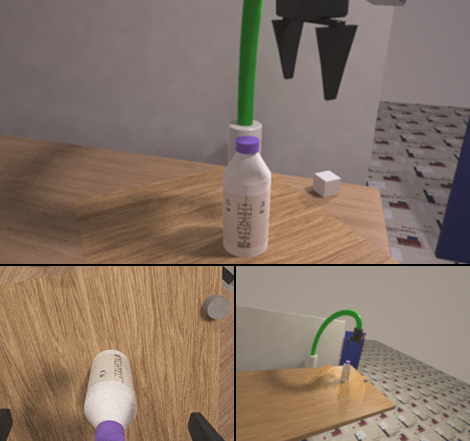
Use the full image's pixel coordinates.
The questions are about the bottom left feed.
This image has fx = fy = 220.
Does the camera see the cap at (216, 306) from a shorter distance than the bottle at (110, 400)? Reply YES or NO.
NO.
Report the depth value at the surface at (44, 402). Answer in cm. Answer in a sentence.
The distance between the lens and the surface at (44, 402) is 38.4 cm.
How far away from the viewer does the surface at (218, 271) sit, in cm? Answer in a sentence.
The surface at (218, 271) has a depth from the camera of 29.9 cm.
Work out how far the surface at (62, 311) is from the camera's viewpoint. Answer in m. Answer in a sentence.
The camera sees the surface at (62, 311) at a depth of 0.317 m.
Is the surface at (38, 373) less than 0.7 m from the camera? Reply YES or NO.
YES.
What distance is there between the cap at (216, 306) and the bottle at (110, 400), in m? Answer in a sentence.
A string stretched from the cap at (216, 306) to the bottle at (110, 400) would measure 0.191 m.
